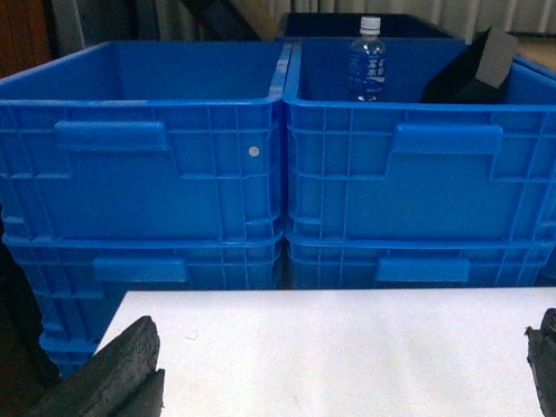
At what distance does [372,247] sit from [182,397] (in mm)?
248

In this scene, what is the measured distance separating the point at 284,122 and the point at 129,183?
0.553ft

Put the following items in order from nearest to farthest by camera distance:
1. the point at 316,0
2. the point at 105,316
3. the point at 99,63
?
the point at 105,316 < the point at 99,63 < the point at 316,0

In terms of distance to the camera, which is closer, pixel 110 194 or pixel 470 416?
pixel 470 416

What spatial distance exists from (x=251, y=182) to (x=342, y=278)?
16.0cm

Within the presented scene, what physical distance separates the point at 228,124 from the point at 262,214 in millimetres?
105

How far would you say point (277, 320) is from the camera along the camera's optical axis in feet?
1.54

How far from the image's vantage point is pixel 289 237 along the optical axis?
1.678 feet

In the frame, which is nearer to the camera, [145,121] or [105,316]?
[145,121]

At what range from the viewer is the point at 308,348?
43.5 centimetres

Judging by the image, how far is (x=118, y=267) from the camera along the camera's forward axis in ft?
1.69

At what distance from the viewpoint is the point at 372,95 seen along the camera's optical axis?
0.76 m

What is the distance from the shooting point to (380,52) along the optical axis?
72.6cm

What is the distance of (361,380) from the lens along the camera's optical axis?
0.40 metres

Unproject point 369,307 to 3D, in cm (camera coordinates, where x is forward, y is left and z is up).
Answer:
(48.0, -9.9, -10.7)

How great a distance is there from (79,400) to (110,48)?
2.656ft

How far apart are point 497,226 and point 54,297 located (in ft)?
1.70

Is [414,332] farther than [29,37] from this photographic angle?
No

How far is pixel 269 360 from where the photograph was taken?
42.3 centimetres

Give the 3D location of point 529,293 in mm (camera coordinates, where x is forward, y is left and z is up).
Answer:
(491, -285, -96)

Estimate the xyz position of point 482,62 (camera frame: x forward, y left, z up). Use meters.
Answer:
(0.614, -0.281, 0.202)

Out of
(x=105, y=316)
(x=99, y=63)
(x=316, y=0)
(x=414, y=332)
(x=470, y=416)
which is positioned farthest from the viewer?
(x=316, y=0)

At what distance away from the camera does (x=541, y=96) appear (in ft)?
1.71
